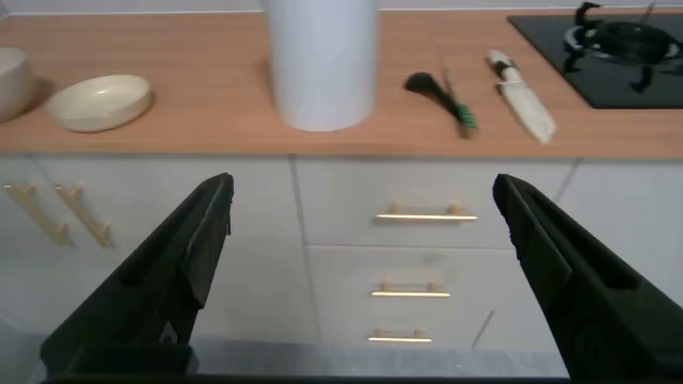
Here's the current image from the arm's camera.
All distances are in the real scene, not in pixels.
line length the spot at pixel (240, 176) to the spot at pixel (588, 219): 53 centimeters.
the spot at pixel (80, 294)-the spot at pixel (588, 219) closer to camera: The spot at pixel (588, 219).
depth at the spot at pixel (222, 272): 71 centimeters.
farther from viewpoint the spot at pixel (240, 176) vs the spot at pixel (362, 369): The spot at pixel (362, 369).
